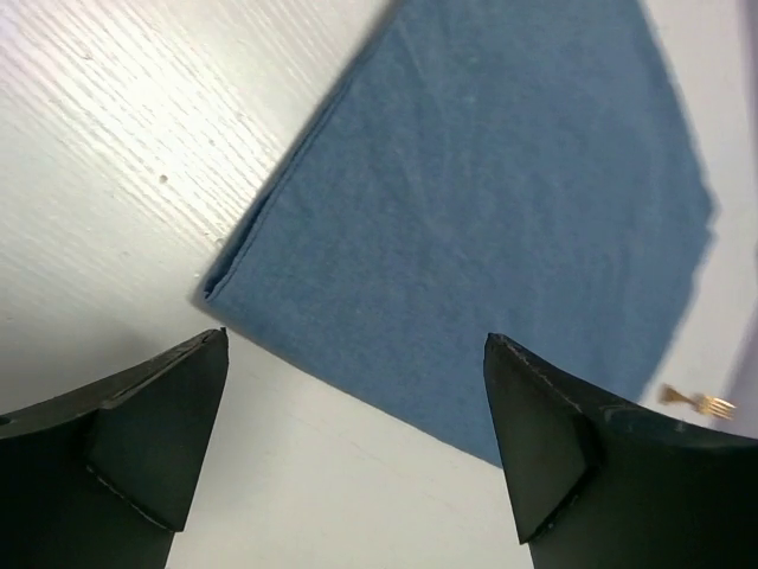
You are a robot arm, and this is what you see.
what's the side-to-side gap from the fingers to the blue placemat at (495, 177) 3.4 in right
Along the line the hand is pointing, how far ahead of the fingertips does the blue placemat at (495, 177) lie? 6.5 in
